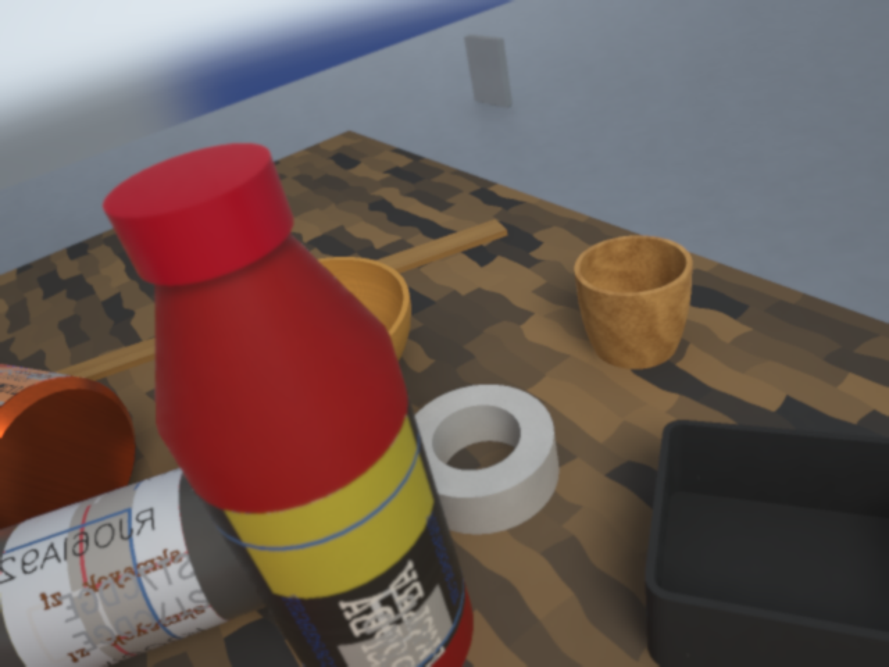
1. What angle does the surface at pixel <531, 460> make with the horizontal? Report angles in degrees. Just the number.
1
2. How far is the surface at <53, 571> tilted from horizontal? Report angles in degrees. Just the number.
29
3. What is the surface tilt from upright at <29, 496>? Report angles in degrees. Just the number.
0
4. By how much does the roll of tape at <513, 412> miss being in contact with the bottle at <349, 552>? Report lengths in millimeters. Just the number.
13
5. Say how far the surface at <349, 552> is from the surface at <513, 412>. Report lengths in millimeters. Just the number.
111
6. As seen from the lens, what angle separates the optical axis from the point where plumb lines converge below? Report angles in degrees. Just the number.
55
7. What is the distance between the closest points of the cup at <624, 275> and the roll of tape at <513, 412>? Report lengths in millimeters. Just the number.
44
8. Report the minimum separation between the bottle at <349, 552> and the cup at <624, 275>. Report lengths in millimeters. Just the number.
108
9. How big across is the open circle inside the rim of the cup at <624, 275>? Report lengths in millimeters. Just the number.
41
